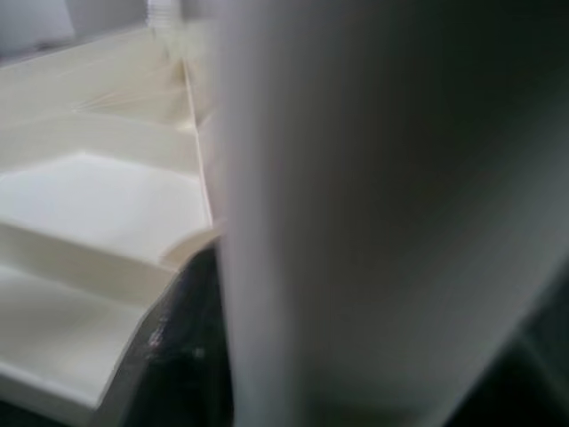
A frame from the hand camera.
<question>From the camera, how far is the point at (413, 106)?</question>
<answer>Estimated at 3.6 cm.</answer>
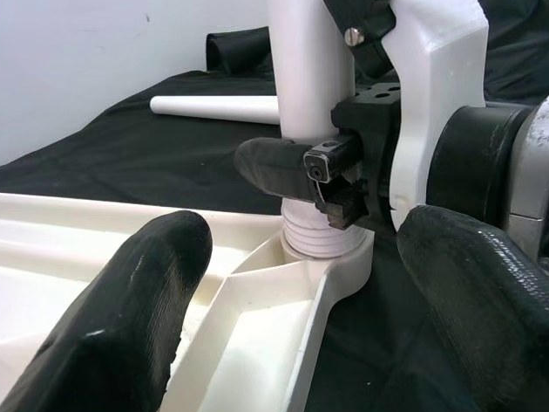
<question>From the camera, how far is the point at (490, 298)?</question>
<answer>Estimated at 6.4 cm.</answer>
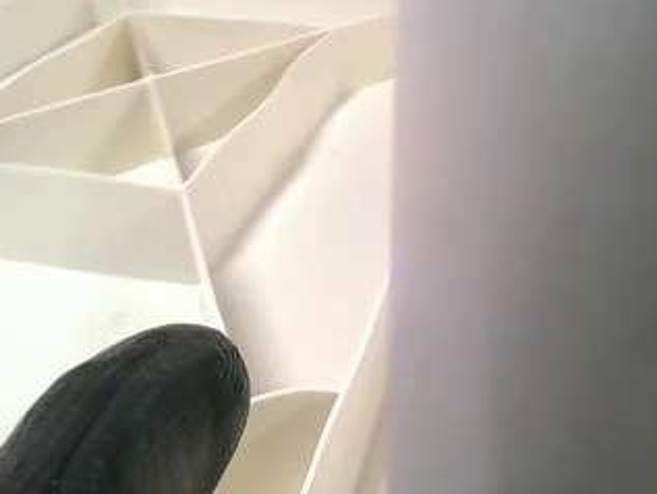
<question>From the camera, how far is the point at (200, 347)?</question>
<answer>Estimated at 8.9 cm.</answer>
